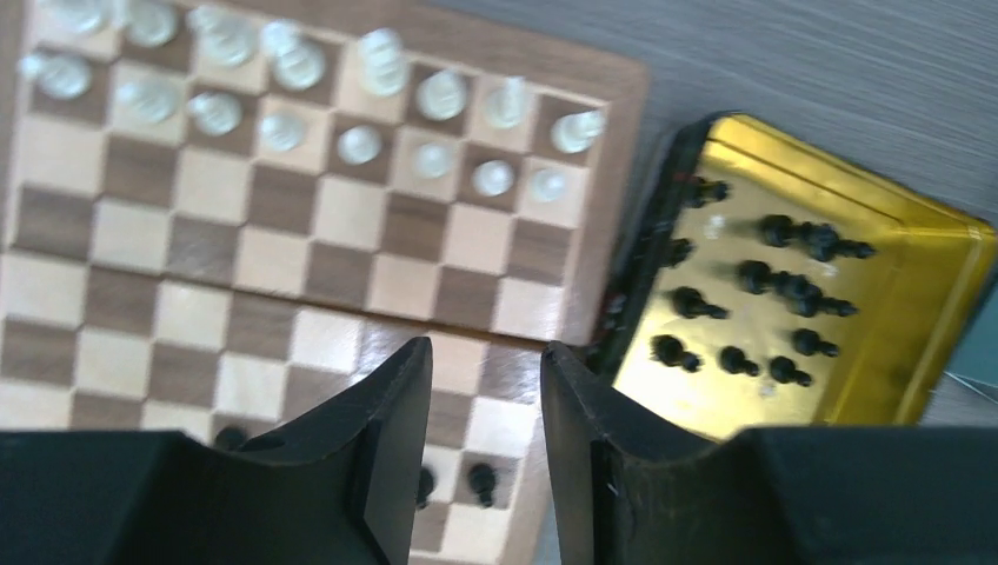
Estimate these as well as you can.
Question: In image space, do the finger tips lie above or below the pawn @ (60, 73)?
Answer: Below

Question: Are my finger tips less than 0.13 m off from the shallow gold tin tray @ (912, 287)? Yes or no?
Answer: No

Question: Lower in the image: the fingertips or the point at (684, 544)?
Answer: The point at (684, 544)

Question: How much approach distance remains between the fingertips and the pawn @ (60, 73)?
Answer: 0.124 m

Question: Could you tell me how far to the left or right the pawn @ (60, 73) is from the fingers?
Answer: Left by 0.179 m

